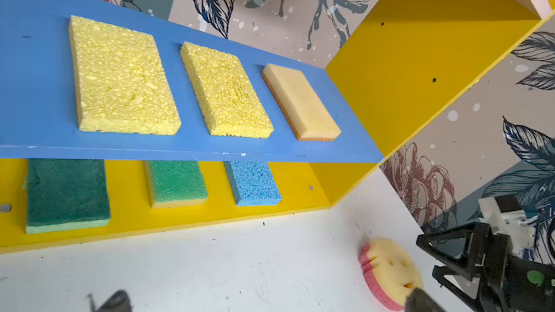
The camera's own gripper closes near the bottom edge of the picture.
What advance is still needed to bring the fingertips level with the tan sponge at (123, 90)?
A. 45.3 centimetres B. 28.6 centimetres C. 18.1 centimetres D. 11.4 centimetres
C
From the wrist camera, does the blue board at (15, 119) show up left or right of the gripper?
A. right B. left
B
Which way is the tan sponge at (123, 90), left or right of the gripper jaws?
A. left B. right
A
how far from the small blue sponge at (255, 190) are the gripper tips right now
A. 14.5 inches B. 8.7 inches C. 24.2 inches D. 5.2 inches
A
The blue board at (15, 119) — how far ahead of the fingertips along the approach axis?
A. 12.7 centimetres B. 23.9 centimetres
A
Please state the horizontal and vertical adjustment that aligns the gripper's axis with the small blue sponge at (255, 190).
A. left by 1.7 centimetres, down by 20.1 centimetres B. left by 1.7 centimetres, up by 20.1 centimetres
A
